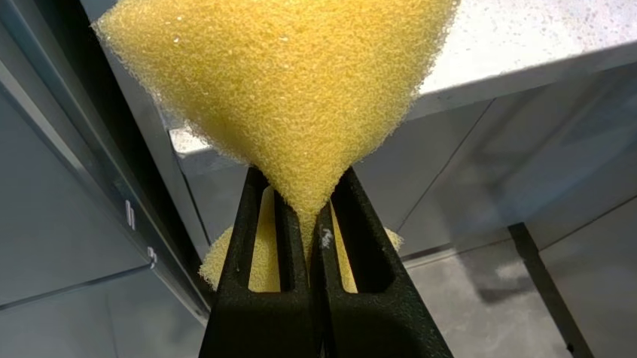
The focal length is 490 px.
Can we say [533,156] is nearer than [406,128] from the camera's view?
No

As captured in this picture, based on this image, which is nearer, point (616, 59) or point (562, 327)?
point (616, 59)

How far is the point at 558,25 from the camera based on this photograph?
451 mm

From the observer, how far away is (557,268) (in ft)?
3.673

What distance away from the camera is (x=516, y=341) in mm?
1182

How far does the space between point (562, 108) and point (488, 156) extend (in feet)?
0.345

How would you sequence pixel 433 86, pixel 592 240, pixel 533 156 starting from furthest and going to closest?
pixel 592 240 > pixel 533 156 > pixel 433 86

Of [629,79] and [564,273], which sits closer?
[629,79]

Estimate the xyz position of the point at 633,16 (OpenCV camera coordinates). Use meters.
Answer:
(0.277, -0.145, 0.463)

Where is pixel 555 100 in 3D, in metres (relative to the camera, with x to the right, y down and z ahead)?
(0.239, -0.081, 0.526)

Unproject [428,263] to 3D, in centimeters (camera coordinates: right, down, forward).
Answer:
(26.5, 20.7, 124.5)

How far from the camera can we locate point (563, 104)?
542 mm

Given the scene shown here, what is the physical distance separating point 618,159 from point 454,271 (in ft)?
1.602

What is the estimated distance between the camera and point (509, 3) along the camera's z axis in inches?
18.01

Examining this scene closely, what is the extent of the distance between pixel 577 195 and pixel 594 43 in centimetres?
61.8

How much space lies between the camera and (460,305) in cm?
120.7

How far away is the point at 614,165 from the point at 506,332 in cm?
49.2

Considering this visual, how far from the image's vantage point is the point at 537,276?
47.07 inches

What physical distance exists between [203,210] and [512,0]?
34.7 centimetres

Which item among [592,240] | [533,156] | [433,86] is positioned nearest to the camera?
[433,86]

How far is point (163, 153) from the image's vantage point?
0.374 meters

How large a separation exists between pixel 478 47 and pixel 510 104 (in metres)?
0.090

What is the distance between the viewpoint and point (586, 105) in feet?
1.875
